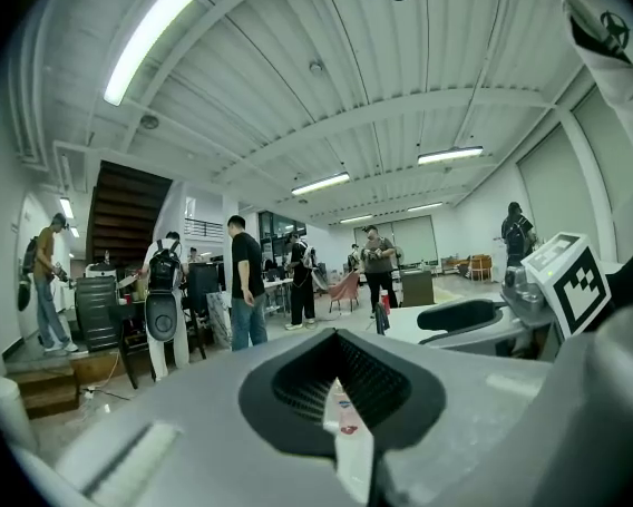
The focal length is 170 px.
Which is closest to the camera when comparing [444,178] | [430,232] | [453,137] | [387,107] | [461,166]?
[387,107]

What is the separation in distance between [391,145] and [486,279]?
4089 millimetres

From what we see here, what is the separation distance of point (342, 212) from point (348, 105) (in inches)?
128.43

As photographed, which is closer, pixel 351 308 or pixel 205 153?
pixel 205 153

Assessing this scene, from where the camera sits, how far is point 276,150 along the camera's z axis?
6.914 feet

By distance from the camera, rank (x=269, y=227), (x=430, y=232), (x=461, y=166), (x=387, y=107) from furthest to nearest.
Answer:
(x=269, y=227)
(x=430, y=232)
(x=461, y=166)
(x=387, y=107)

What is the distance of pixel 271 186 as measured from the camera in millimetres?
3404

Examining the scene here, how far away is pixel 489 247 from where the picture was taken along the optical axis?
3.176 metres

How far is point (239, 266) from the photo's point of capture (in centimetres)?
149.2

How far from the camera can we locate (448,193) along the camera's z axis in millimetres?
3843

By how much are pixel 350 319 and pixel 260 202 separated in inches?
122.14

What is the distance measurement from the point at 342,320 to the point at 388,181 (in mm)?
2932

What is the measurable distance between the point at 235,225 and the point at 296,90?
1553 mm

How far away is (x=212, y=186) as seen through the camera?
264.1cm

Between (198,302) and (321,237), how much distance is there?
139.77 inches

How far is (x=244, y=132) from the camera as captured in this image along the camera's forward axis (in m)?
1.828

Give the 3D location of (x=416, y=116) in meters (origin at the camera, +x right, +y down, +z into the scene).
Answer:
(1.269, -1.805, 1.589)

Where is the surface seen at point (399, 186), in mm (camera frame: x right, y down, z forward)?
(2090, -1706, 3782)

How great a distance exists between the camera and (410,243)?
4633 mm

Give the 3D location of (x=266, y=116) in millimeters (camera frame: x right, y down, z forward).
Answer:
(-621, -1603, 1627)

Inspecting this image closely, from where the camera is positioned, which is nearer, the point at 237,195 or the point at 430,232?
the point at 237,195

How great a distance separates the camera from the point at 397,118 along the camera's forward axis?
1.676m

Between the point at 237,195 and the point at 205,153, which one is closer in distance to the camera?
the point at 205,153
